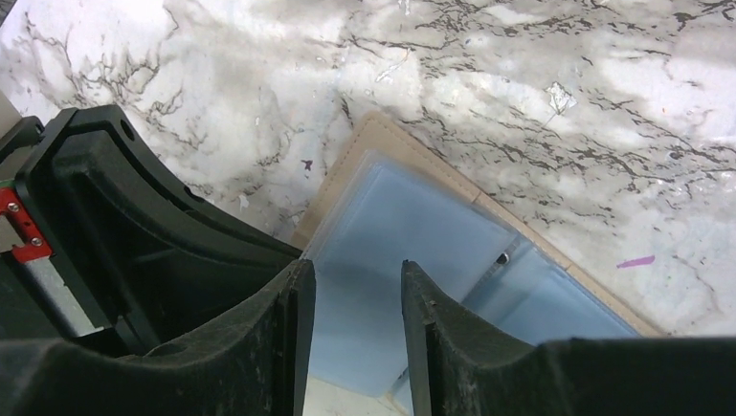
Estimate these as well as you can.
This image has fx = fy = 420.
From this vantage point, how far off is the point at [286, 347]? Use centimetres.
10.0

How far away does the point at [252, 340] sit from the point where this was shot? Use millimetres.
79

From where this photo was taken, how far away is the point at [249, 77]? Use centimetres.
21.7

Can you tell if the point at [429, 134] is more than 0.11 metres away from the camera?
Yep.

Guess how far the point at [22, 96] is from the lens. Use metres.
0.315

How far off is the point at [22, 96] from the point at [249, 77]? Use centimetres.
22.4

